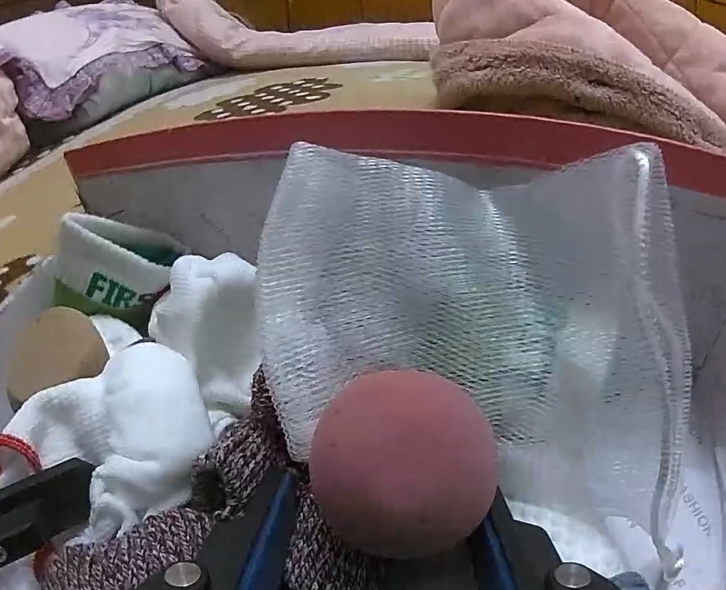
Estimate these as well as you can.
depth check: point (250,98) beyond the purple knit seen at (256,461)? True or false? True
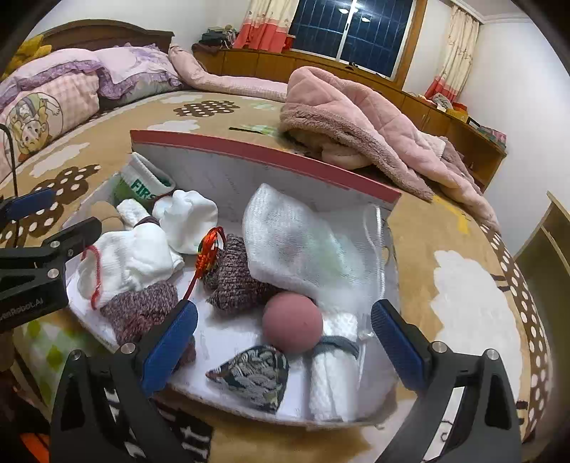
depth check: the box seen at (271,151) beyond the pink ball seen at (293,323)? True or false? True
